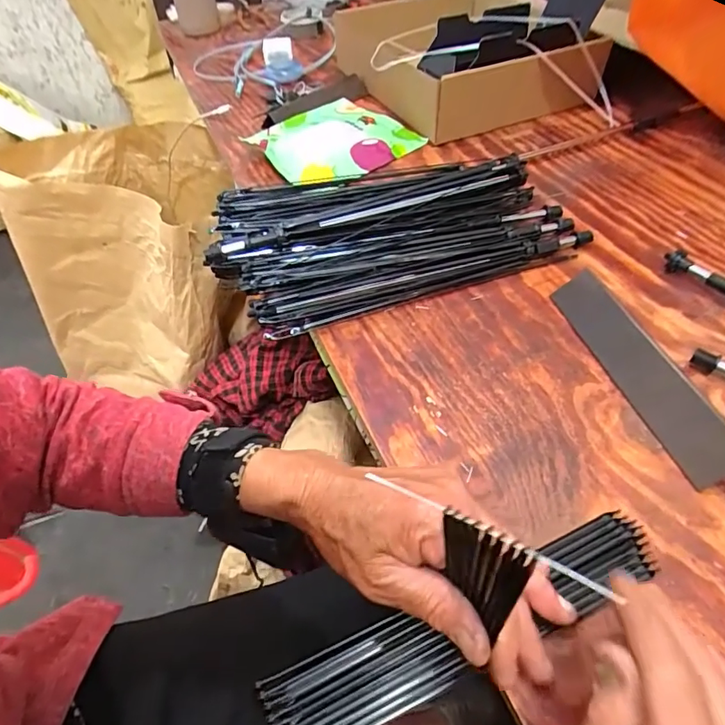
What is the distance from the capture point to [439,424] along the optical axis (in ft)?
1.192

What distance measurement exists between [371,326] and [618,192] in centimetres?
36.0

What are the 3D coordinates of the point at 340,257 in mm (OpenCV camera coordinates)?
(-21, -99, 455)

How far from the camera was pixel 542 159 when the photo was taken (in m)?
0.617

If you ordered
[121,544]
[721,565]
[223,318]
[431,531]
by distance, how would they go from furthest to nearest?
[121,544] → [223,318] → [721,565] → [431,531]

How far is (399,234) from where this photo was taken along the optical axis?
0.479 meters

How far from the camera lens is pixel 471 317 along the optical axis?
1.418 feet

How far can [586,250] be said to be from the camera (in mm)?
488

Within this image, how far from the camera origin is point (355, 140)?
64.2 cm

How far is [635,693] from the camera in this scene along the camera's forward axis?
0.189 metres

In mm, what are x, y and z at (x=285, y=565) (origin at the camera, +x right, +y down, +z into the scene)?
(-51, 136, 329)

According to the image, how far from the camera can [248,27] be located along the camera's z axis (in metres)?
1.128

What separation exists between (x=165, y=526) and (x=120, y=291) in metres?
0.595

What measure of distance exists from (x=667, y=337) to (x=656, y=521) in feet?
0.560

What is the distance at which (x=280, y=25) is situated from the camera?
1041 millimetres

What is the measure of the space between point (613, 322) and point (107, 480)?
1.286 feet

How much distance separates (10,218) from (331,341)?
2.053ft

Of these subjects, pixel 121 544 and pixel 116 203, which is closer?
pixel 116 203

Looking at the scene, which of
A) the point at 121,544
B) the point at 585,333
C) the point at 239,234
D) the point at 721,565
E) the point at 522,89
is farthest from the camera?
the point at 121,544

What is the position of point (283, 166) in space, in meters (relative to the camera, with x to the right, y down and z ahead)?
(-0.103, -0.255, 0.627)

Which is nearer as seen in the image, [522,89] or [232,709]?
[232,709]

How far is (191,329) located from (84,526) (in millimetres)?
697

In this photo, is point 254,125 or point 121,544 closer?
point 254,125
